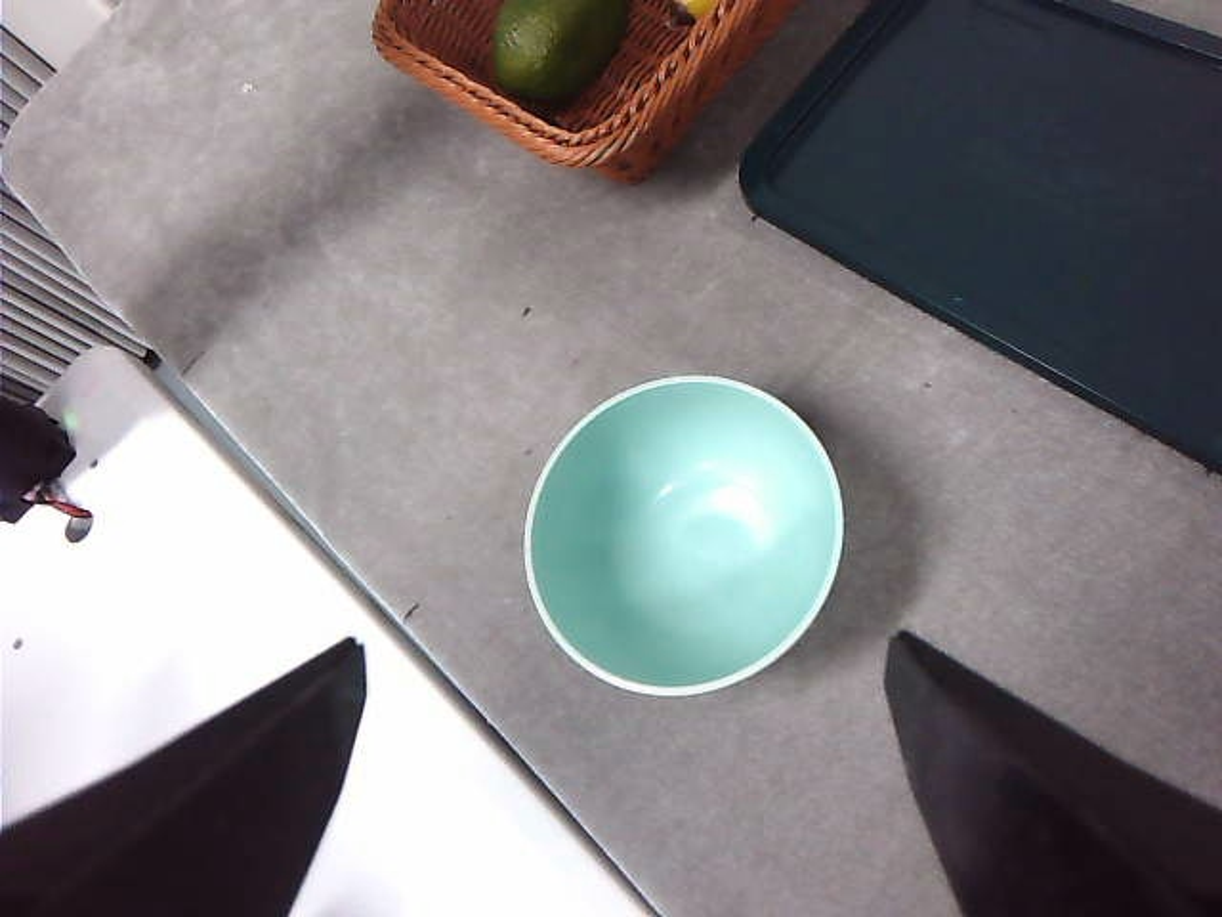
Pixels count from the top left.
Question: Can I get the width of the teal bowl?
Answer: About 11.7 cm.

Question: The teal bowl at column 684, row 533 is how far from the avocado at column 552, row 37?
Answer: About 24.9 cm.

